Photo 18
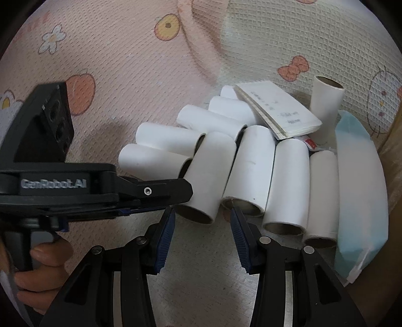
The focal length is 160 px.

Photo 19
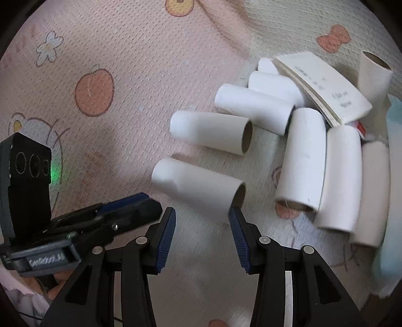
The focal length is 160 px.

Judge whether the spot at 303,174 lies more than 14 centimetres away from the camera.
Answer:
no
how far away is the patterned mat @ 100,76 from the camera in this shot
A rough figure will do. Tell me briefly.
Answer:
About 14 centimetres.
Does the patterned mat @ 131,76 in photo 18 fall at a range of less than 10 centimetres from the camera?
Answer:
no
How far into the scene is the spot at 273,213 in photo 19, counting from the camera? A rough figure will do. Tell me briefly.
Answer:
About 14 centimetres from the camera.
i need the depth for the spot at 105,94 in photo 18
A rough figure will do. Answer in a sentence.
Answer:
It's about 18 centimetres away.
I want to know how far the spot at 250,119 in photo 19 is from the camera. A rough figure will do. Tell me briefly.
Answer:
Somewhere near 16 centimetres.
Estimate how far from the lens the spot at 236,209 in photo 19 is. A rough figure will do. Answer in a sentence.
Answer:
The depth is 11 centimetres.
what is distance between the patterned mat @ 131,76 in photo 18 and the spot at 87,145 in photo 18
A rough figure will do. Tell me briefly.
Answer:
13 centimetres
